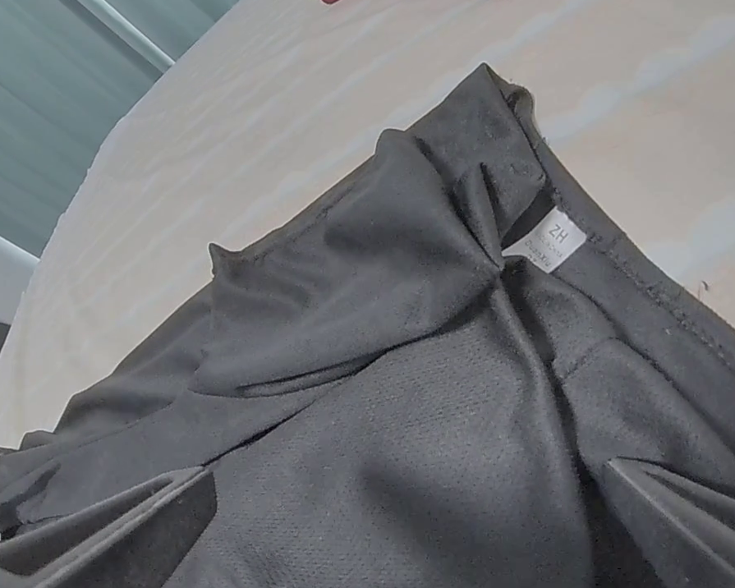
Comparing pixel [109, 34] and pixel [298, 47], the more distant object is pixel [109, 34].
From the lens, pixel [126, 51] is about 1401 mm away.
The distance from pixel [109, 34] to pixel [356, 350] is 1850 mm.
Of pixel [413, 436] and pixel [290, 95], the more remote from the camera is pixel [290, 95].
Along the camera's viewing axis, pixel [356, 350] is 150 mm out.
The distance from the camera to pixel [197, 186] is 387 mm.
